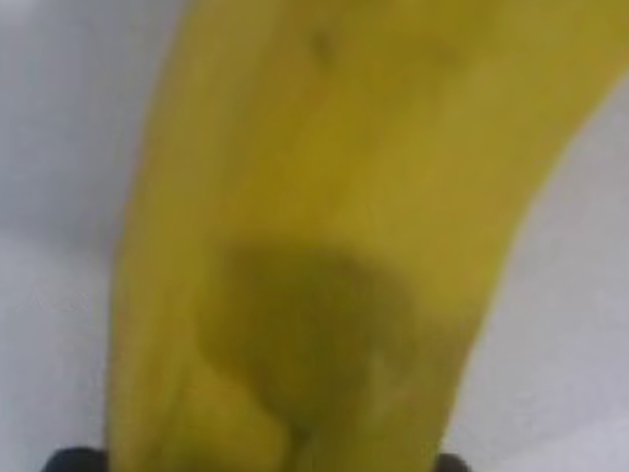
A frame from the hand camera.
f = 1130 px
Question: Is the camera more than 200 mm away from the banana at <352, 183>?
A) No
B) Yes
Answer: A) No

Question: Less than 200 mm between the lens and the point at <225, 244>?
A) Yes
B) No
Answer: A) Yes

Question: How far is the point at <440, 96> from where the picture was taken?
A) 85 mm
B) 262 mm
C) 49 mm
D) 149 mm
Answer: A) 85 mm

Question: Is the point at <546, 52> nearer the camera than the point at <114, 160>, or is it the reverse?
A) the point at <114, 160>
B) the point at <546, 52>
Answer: B) the point at <546, 52>

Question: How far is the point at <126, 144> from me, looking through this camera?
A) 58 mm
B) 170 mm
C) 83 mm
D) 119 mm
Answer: D) 119 mm

